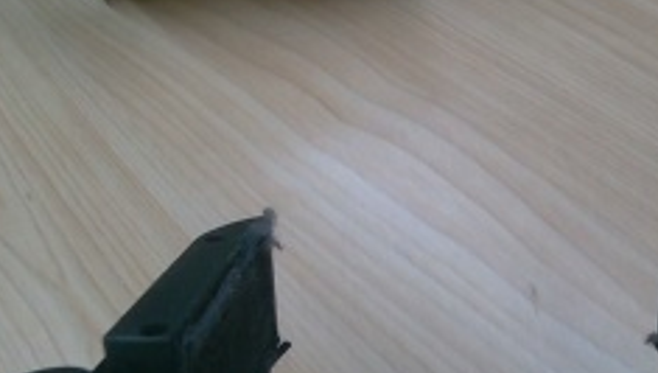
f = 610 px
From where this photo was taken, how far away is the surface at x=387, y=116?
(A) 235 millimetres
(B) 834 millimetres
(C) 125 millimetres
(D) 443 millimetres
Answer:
A
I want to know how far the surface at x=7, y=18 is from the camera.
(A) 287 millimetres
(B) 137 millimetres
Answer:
A
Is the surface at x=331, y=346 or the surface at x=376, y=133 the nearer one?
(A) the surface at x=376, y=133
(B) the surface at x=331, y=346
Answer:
B
